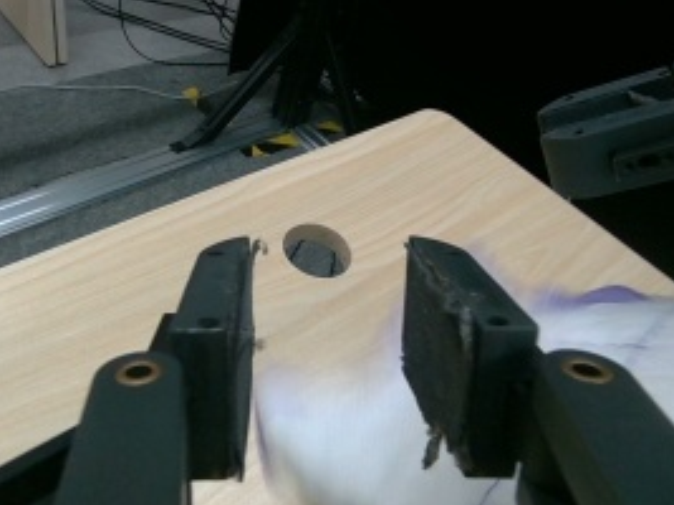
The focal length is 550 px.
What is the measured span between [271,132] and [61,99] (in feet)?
1.79

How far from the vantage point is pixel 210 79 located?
156.3 centimetres

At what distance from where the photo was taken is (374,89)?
1.30 metres

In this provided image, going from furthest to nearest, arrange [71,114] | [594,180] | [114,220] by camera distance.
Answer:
[71,114]
[114,220]
[594,180]

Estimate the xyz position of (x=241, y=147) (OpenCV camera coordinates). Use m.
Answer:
(-0.248, -0.269, 1.384)

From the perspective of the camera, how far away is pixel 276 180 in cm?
41.9

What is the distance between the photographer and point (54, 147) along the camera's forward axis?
3.995 feet

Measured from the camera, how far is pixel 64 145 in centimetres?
123.2

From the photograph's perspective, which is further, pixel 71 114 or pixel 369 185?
pixel 71 114

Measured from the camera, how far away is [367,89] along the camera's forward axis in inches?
52.04

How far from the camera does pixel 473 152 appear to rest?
20.56 inches

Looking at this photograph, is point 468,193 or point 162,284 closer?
point 162,284

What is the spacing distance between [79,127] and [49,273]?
113.0 cm

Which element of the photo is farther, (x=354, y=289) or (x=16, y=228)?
(x=16, y=228)

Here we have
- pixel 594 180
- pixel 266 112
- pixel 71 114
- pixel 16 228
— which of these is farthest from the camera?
pixel 266 112

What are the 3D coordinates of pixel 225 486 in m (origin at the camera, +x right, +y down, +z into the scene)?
(-0.054, 0.113, 0.262)

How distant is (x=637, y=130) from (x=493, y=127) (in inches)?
38.22

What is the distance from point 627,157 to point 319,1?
121.5cm

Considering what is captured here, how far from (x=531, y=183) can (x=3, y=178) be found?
108.5 centimetres

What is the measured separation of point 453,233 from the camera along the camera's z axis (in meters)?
0.44

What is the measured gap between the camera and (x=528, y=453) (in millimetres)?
73

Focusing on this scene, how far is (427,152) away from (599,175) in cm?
33.0

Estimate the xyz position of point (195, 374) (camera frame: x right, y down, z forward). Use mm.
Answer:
(-19, 17, 74)
